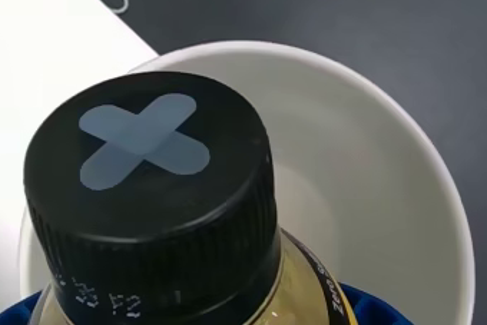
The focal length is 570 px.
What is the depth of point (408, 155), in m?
0.274
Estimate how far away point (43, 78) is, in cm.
54.0
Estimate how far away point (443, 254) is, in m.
0.260
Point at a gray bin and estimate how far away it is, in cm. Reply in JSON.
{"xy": [418, 151], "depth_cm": 26.4}
